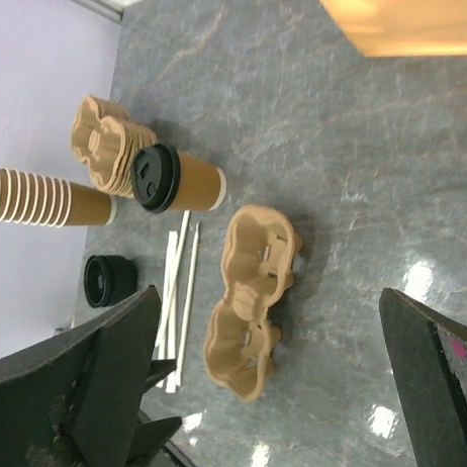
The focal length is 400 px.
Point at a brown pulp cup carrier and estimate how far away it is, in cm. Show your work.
Pixel: (263, 243)
Opposite edges: (231, 388), (270, 210)
Size in the image = sqrt((270 - 231)^2 + (388 - 210)^2) = 182 px
Real size ≈ 20.6 cm
Depth = focal length * real size / size in the image = 400 * 20.6 / 182 = 45.3 cm
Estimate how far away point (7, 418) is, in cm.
6.5
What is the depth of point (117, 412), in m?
0.109
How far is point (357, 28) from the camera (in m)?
0.352
